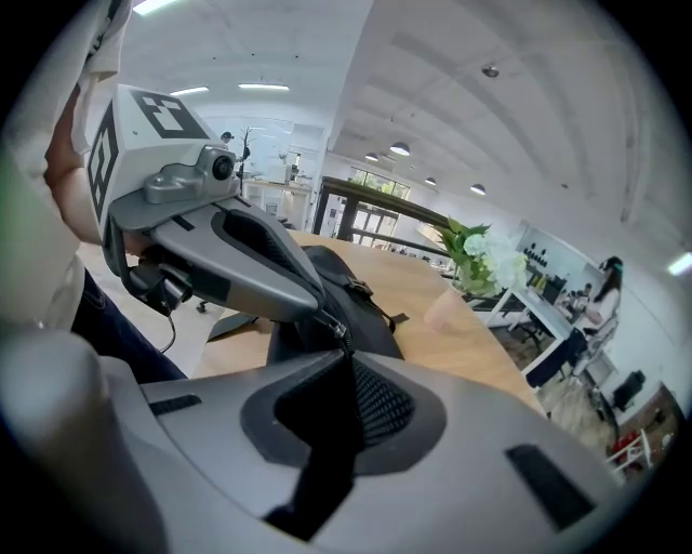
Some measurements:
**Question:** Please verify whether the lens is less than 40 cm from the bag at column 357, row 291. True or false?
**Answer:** true

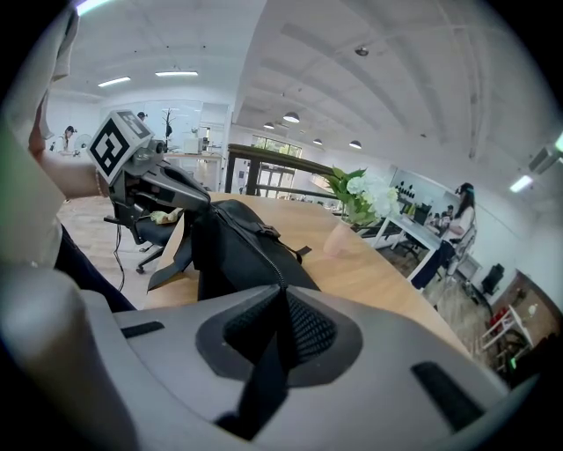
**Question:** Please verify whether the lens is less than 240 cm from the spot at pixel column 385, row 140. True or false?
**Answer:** false

